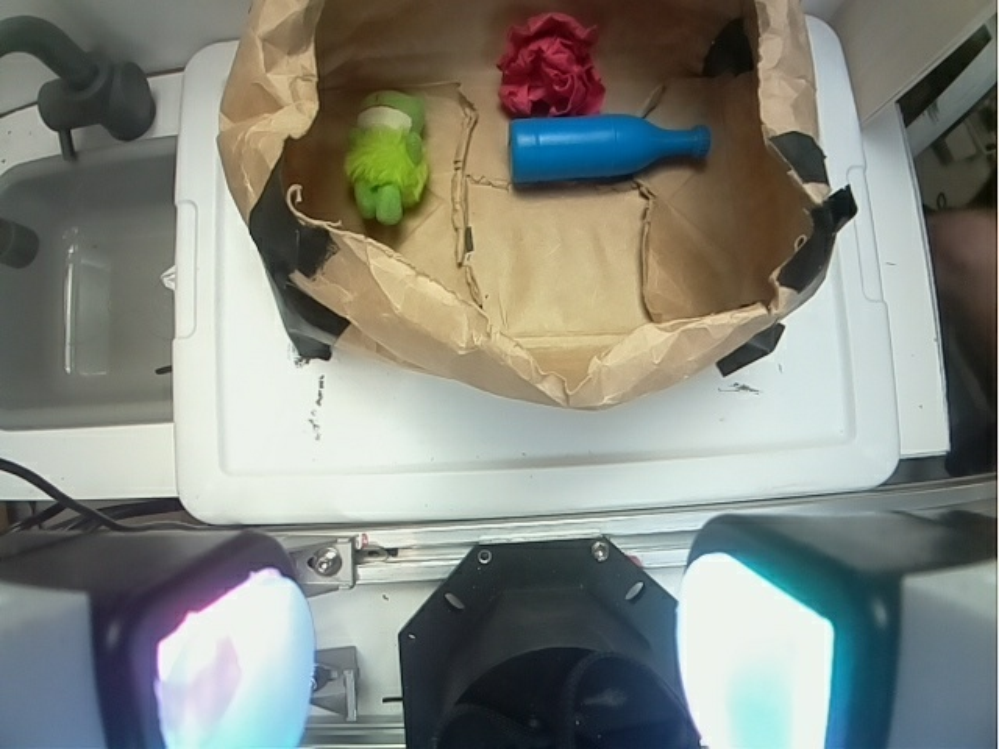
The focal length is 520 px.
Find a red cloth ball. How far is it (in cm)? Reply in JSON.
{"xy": [550, 64], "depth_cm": 26.8}
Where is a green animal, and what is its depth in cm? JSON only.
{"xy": [387, 155], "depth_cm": 26.7}
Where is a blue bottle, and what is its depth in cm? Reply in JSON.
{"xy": [601, 147], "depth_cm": 27.1}
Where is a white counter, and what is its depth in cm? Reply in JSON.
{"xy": [531, 454], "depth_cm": 28.6}
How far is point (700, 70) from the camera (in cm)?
28.8
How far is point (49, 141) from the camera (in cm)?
32.4
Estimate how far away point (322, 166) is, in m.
0.294
